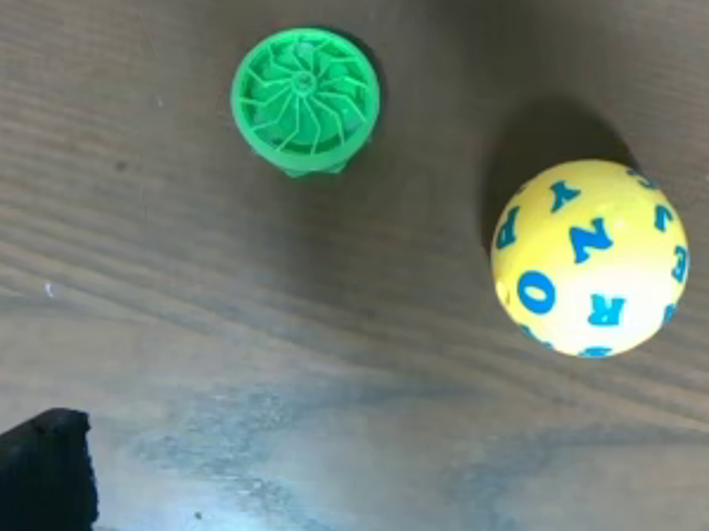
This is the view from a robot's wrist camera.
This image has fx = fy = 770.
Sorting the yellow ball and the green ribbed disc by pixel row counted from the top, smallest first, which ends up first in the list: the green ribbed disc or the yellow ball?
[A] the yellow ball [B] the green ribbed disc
B
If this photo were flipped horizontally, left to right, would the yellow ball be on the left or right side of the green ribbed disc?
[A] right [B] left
B
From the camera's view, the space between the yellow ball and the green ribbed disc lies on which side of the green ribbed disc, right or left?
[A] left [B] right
B
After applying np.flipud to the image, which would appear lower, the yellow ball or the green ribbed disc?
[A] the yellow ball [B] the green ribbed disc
B
